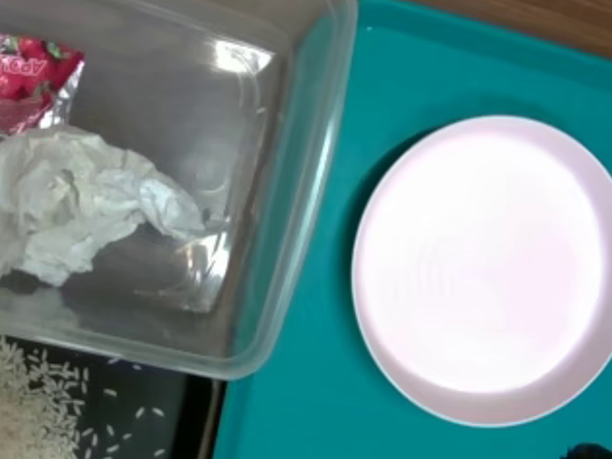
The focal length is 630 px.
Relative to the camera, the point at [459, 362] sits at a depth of 40 centimeters.
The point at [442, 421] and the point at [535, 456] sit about 7 centimeters from each other.
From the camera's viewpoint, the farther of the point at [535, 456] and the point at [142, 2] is the point at [535, 456].
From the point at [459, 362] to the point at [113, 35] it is 29 centimeters.
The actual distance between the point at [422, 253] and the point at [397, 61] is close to 12 centimeters.
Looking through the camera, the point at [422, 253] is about 39 centimeters away.
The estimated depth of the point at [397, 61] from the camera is 39 centimeters.
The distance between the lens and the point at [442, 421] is 40 centimeters.
